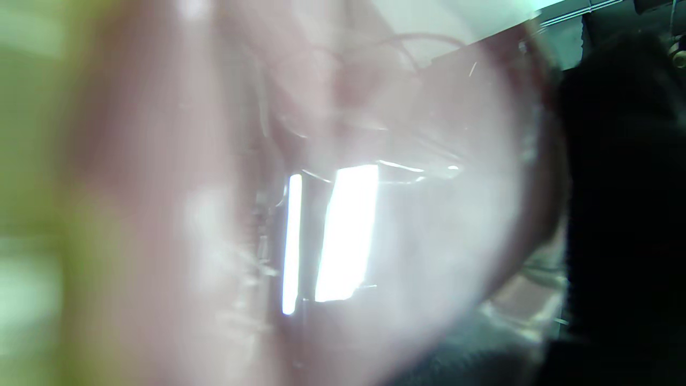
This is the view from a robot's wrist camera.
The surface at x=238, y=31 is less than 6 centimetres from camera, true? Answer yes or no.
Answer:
no
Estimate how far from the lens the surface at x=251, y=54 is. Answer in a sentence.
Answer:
The range from the camera to the surface at x=251, y=54 is 11 centimetres.
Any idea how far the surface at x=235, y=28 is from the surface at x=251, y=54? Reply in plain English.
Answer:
Straight-line distance, the surface at x=235, y=28 to the surface at x=251, y=54: 1 centimetre.
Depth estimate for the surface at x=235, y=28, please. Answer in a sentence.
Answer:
From the lens, the surface at x=235, y=28 is about 11 centimetres away.
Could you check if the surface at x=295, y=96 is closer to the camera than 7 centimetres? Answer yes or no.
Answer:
no
